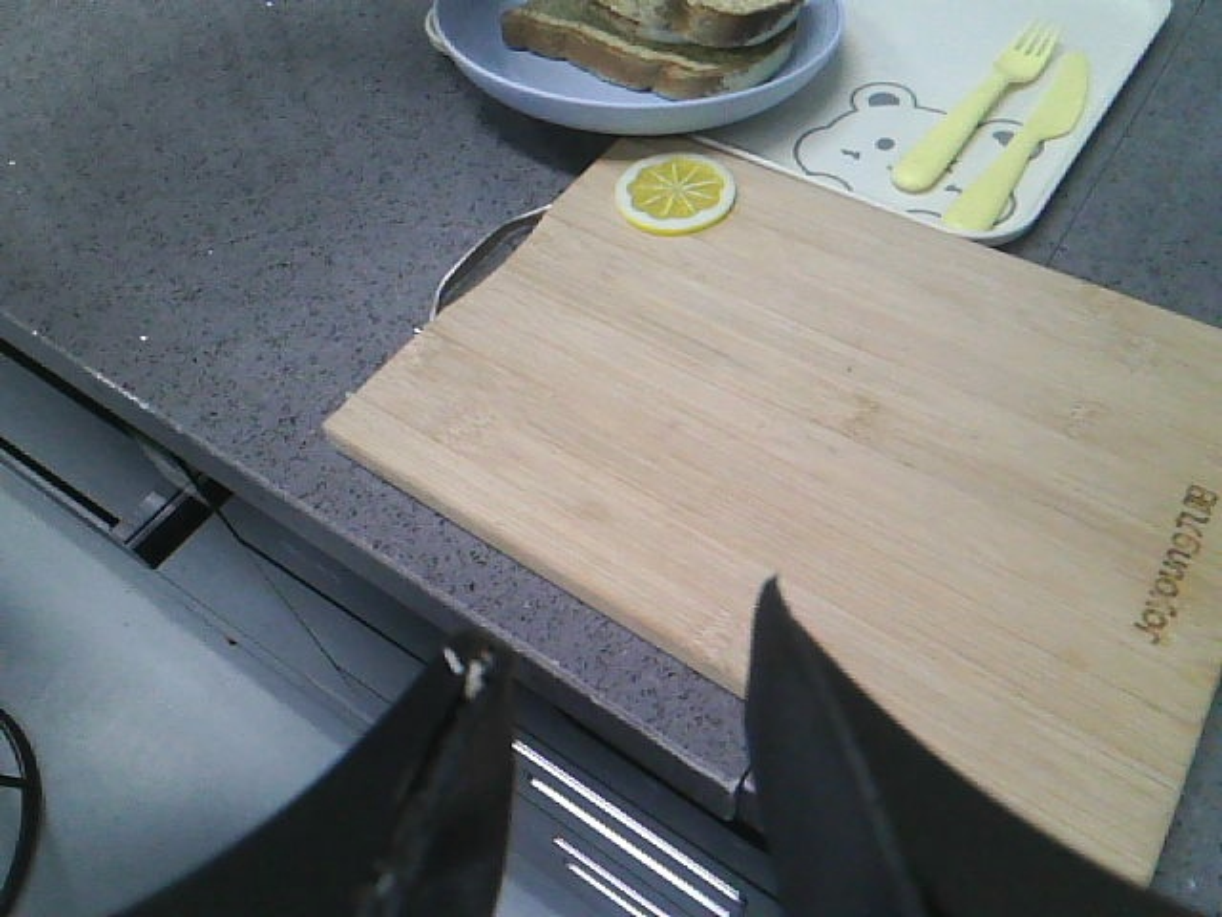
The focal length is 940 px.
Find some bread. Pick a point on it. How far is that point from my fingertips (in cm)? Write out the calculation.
Where the fingertips would meet: pixel (629, 694), depth ~ 11.7 cm
Bread: pixel (579, 33), depth ~ 51.0 cm
Ahead = object depth - fingertip depth = 51.0 - 11.7 = 39.3 cm
Right of the fingertips ~ -1.7 cm
Down from the fingertips ~ -24.9 cm
Straight-line distance = sqrt(ahead**2 + right**2 + down**2) = sqrt(39.3**2 + (-1.7)**2 + (-24.9)**2) = 46.6 cm
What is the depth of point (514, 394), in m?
0.397
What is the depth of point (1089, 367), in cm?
38.4
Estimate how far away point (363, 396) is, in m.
0.401
